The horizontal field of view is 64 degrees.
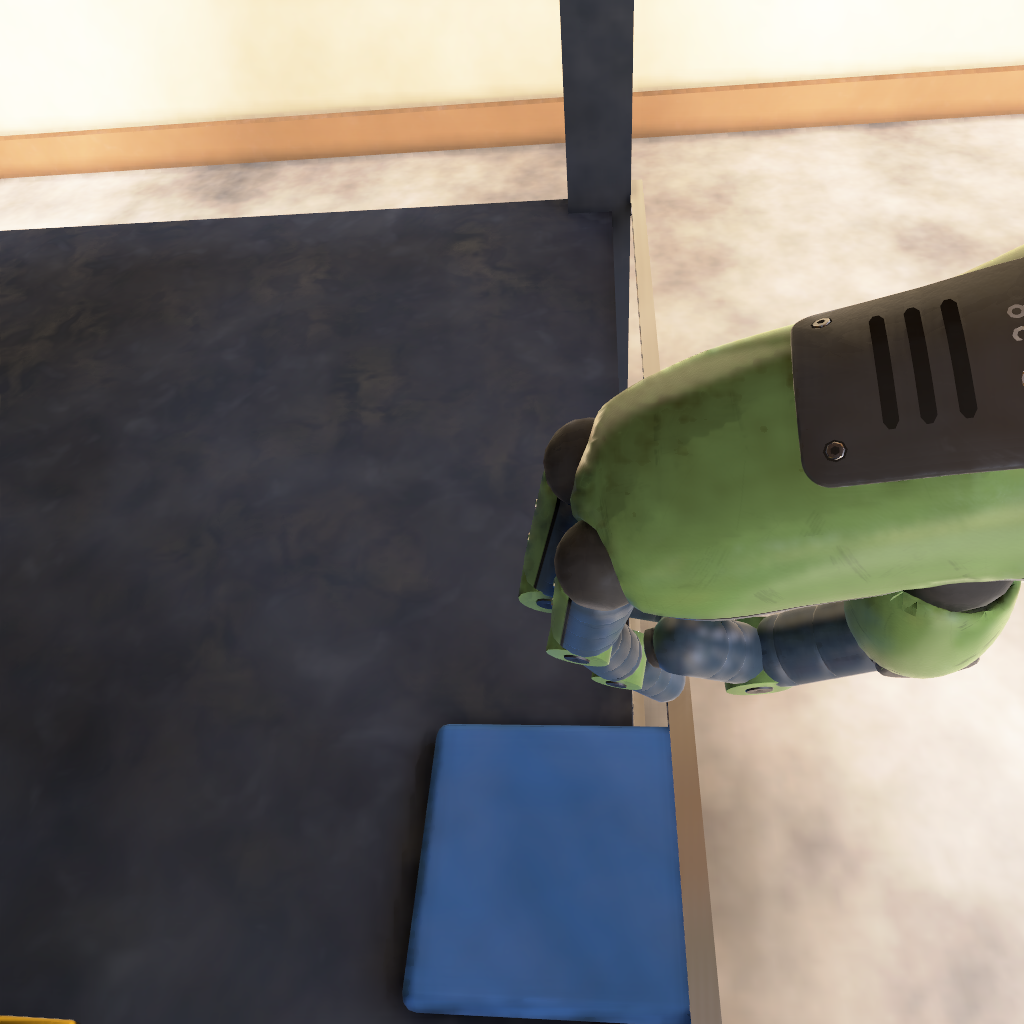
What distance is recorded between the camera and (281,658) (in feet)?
1.319

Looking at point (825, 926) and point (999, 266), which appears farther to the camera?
point (825, 926)

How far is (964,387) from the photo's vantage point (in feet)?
0.385

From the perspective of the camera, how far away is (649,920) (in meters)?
0.297

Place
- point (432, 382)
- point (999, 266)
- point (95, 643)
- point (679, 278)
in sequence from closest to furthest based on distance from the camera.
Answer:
point (999, 266), point (95, 643), point (432, 382), point (679, 278)

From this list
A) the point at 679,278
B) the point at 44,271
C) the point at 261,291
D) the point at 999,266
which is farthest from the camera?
the point at 679,278

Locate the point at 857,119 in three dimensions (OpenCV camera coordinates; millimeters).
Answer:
(842, -956, 2010)

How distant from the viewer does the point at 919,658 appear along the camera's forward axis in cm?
14.5

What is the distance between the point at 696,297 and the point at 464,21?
93.6cm

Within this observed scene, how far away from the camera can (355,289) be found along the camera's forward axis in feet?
2.042

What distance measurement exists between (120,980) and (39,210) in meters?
2.289

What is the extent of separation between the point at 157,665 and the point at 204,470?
138 millimetres

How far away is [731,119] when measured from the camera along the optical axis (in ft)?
6.656

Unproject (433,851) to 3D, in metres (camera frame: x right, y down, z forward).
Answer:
(-0.030, 0.132, 0.320)

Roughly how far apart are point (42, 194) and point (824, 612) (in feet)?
8.264

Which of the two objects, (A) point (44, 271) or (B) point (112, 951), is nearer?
(B) point (112, 951)

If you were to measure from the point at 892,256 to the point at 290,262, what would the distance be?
136.8 centimetres

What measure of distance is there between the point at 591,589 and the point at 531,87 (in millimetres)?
2163

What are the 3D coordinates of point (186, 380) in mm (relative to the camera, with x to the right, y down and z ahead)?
(-222, -90, 564)

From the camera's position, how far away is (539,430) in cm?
49.7

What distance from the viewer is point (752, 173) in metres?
1.899

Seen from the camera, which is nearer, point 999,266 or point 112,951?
point 999,266

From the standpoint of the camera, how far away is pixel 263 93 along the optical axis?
81.92 inches
